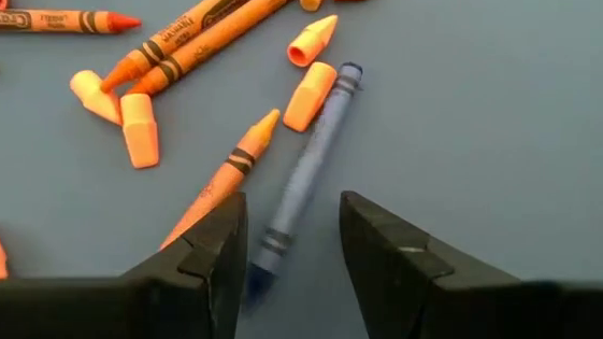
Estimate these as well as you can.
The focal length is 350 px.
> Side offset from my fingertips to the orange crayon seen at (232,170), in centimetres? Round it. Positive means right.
-2
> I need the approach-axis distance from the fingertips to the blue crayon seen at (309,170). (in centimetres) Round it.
1
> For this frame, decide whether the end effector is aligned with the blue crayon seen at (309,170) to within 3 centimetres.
yes
